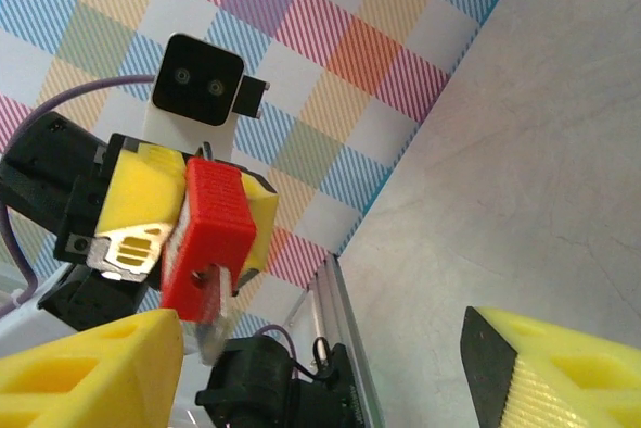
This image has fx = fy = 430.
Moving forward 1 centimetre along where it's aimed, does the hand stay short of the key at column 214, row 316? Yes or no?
Yes.
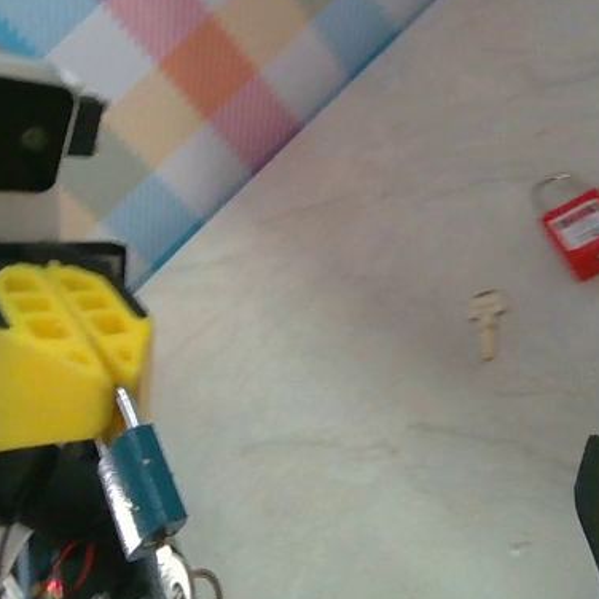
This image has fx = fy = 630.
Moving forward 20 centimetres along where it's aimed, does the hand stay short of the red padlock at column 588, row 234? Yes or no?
Yes.
